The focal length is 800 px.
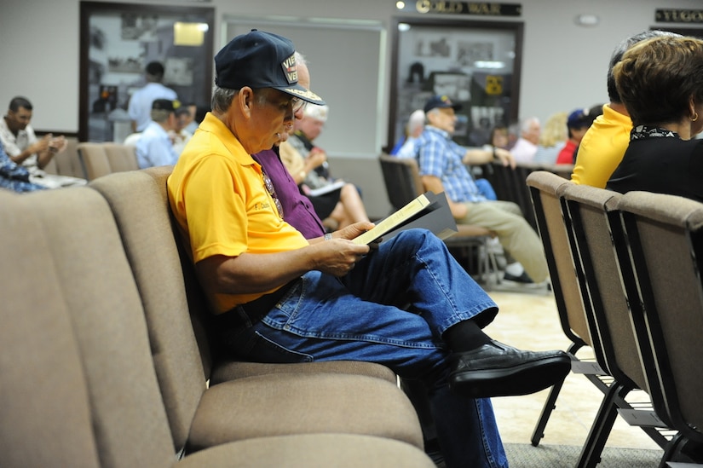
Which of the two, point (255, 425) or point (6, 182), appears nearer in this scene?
point (255, 425)

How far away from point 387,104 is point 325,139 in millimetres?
807

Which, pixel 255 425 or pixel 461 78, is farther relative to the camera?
pixel 461 78

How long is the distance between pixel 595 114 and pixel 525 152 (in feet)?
10.2

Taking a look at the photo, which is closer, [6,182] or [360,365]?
[360,365]

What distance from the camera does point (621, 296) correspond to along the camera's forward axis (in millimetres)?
1748

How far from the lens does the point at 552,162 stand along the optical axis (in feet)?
24.2

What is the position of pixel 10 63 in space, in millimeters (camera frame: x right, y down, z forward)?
(-3860, -1930, 9094)

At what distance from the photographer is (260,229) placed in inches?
76.1

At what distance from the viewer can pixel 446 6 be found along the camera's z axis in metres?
9.00

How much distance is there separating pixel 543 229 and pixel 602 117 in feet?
1.36

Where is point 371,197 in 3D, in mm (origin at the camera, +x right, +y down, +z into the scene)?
(218, -408, 8945)

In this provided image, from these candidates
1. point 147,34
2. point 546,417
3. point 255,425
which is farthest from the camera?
point 147,34

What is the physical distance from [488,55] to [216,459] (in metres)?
8.43

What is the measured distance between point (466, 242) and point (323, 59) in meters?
4.15

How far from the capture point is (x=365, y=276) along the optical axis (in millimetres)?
2145

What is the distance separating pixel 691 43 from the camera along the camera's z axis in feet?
6.67

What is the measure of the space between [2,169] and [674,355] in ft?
17.7

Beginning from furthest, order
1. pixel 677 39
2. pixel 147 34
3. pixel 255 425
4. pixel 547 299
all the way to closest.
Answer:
pixel 147 34 > pixel 547 299 > pixel 677 39 > pixel 255 425

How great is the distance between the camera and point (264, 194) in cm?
196

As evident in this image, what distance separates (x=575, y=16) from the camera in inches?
361

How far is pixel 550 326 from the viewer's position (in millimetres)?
4543

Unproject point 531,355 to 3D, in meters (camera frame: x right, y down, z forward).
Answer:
(0.41, 0.28, 1.83)
